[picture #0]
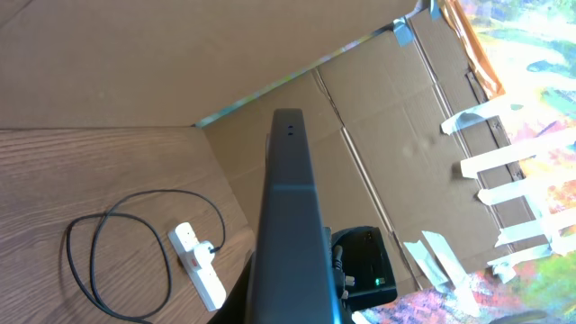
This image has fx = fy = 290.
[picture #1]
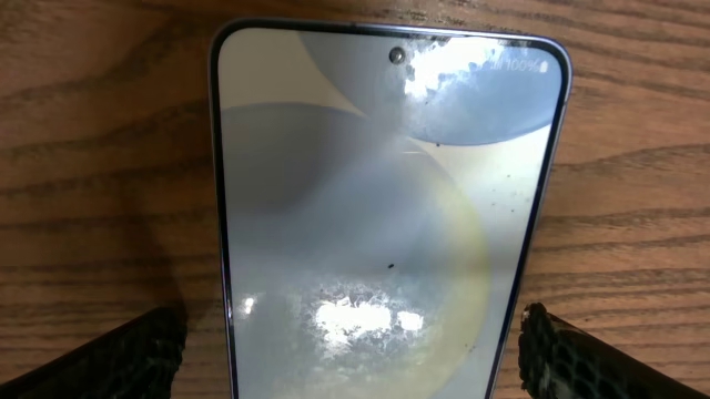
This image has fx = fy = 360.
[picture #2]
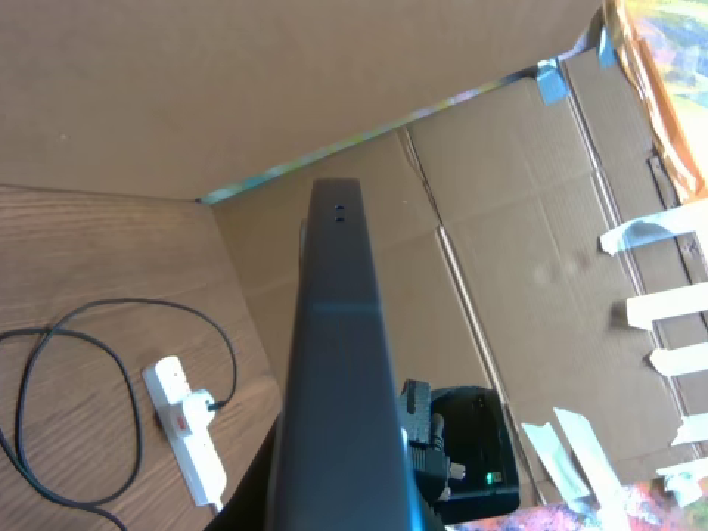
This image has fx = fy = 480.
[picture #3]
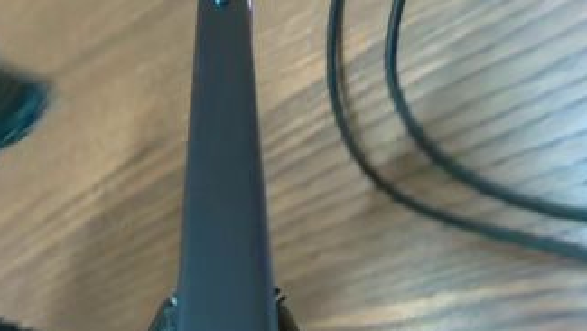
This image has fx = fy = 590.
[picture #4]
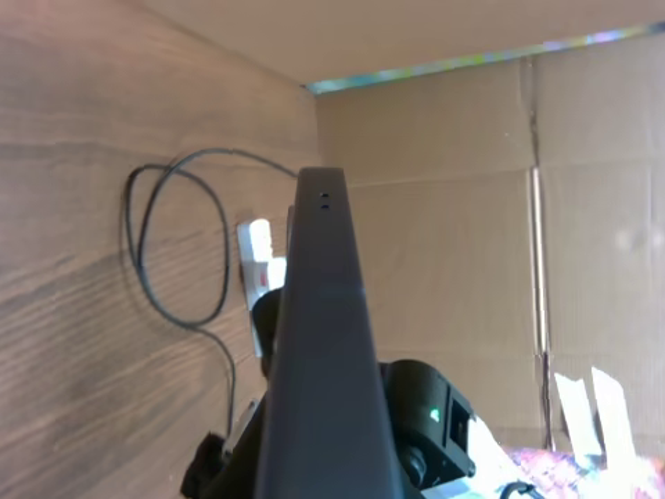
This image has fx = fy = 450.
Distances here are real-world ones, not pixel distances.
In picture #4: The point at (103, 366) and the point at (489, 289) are 76 centimetres apart.
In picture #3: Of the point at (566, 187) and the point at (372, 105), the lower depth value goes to the point at (566, 187).
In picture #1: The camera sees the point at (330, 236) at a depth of 9 centimetres.
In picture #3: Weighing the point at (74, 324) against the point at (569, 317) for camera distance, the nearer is the point at (569, 317).
